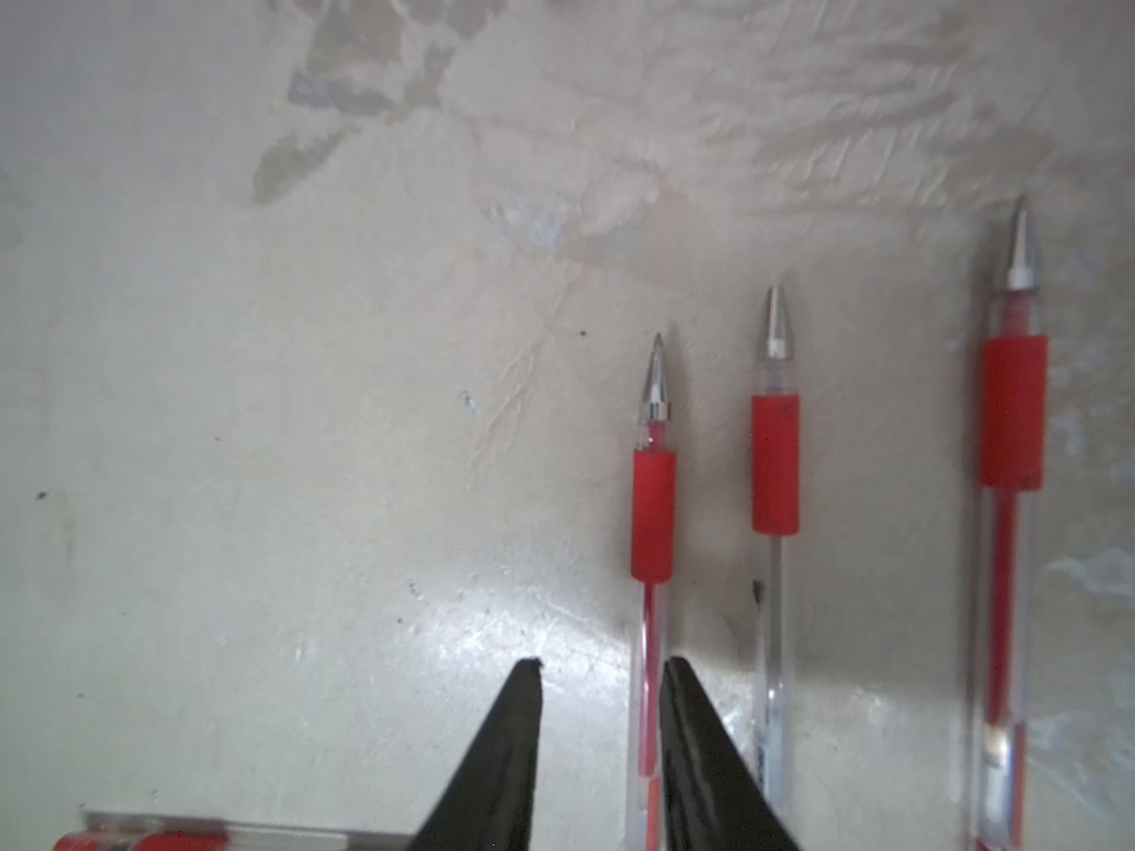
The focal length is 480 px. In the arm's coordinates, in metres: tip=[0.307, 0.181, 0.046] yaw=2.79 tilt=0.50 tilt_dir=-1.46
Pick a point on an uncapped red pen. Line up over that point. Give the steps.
Uncapped red pen: at (654, 515)
Going straight down, the gripper lands at: (625, 622)
Error right in the image ≈ 0.008 m
Error up in the image ≈ 0.028 m
Image right, in the arm's axes = (cos(yaw), sin(yaw)) = (cos(2.79), sin(2.79)) = (-0.939, 0.344)
Image up, in the arm's axes = (-sin(yaw), cos(yaw)) = (-0.344, -0.939)
Move = error right × image right + error up × image up = 0.008 × (-0.939, 0.344) + 0.028 × (-0.344, -0.939) = (-0.017, -0.024) m
Target = tip + move = (0.307, 0.181) + (-0.017, -0.024) = (0.290, 0.157) m
Distance to move = √((-0.017)² + (-0.024)²) = 0.029 m
Lined up before moving (within 0.02 m)? 0.029 ≥ 0.02, so no
